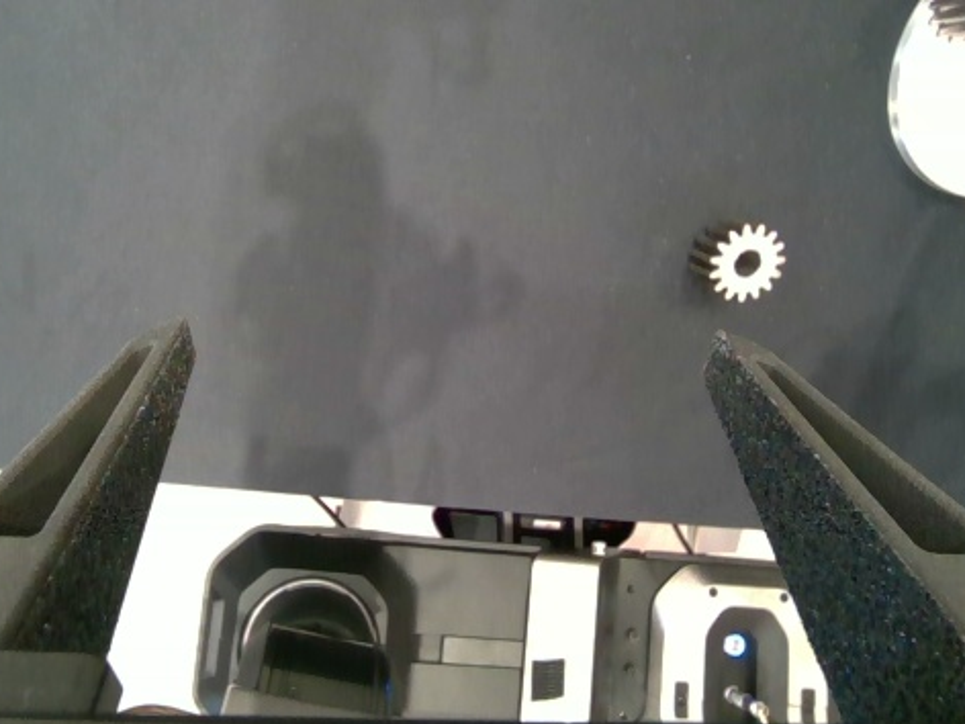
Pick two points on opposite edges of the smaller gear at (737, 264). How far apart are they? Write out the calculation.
True span ≈ 4.0 cm
Opposite edges: (737, 225), (737, 299)
Apparent span = 299 − 225 = 74 px
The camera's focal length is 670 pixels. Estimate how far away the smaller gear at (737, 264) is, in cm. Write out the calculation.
Distance = focal length × true span / apparent span = 670 × 4.0 / 74 = 36.2 cm
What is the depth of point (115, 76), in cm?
32.9
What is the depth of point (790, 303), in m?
0.39
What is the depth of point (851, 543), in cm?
8.4
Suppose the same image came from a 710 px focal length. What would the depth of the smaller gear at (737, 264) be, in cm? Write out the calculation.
Distance = focal length × true span / apparent span = 710 × 4.0 / 74 = 38.4 cm
